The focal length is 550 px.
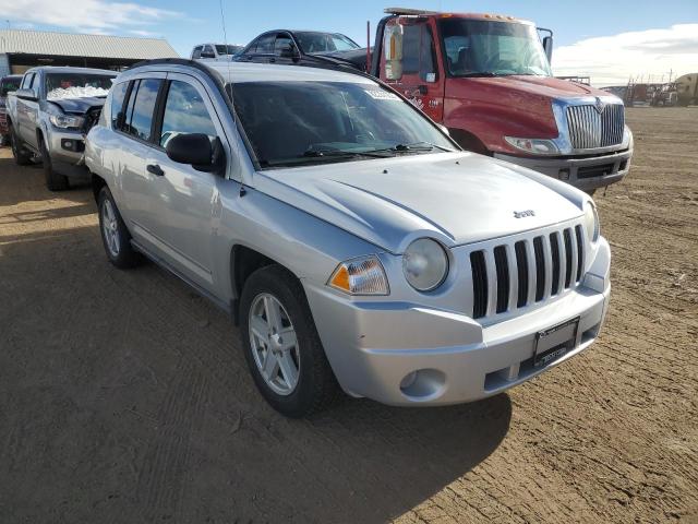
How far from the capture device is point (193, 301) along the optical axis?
184 inches

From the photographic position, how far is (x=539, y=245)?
272 centimetres

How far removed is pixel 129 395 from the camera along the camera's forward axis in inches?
130

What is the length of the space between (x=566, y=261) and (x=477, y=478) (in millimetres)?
1180

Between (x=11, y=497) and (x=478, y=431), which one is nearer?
(x=11, y=497)

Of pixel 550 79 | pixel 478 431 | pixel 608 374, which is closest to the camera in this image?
pixel 478 431

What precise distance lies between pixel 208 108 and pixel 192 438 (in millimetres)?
1966

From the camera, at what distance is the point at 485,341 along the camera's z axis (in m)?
2.43

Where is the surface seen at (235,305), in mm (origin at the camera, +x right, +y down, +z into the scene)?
(-685, 259, 3324)

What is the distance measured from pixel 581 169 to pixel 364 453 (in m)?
4.75

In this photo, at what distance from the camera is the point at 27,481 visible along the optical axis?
2.59 m

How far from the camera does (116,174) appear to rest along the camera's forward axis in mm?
4773

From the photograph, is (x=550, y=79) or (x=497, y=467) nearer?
(x=497, y=467)

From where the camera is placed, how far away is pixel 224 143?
329 centimetres

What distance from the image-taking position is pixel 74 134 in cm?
842

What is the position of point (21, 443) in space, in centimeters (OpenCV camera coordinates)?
(-169, 94, 286)

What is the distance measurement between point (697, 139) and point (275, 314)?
61.4 ft

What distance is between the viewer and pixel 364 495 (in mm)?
2508

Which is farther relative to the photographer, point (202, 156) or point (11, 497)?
point (202, 156)

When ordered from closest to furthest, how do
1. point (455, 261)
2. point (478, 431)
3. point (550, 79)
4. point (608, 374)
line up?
point (455, 261) < point (478, 431) < point (608, 374) < point (550, 79)

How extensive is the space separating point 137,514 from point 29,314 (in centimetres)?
267

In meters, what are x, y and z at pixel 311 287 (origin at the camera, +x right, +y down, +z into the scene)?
(-0.17, 0.12, 2.55)

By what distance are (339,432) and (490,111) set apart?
15.3 feet
